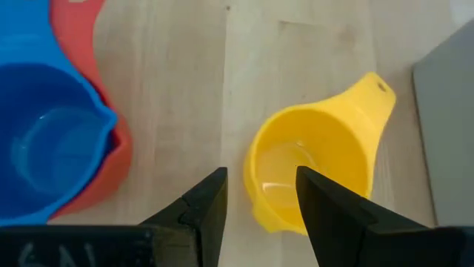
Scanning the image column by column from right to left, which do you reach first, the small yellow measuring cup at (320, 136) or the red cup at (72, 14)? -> the small yellow measuring cup
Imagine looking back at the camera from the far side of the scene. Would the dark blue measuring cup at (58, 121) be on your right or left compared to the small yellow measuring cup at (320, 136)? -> right
